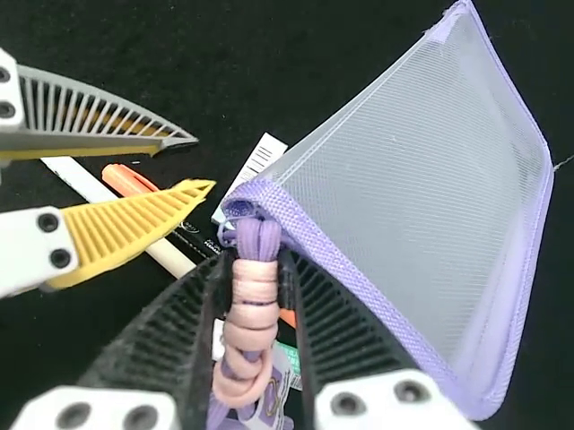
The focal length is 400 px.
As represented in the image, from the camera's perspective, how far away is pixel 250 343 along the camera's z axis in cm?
11.5

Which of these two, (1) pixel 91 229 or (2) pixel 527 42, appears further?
(2) pixel 527 42

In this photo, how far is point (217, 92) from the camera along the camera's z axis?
0.268 metres

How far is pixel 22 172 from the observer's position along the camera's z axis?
0.776ft

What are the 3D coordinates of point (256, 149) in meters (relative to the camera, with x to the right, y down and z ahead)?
(-0.024, -0.041, 0.253)

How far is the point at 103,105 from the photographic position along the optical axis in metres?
0.136

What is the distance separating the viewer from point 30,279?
104 mm

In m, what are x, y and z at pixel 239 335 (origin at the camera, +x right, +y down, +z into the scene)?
(-0.016, 0.034, 0.116)

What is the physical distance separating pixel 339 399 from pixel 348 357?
0.51 inches

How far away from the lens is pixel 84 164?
9.55 inches

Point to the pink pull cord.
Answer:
(249, 301)

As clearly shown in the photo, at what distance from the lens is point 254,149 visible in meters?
0.260

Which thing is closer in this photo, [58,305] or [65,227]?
[65,227]

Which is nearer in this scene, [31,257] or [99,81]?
[31,257]

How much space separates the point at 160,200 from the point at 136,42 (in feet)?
0.605

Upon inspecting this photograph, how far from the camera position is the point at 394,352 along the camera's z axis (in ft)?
0.286

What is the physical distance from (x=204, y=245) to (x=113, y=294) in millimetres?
56

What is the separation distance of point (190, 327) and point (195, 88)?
210 mm
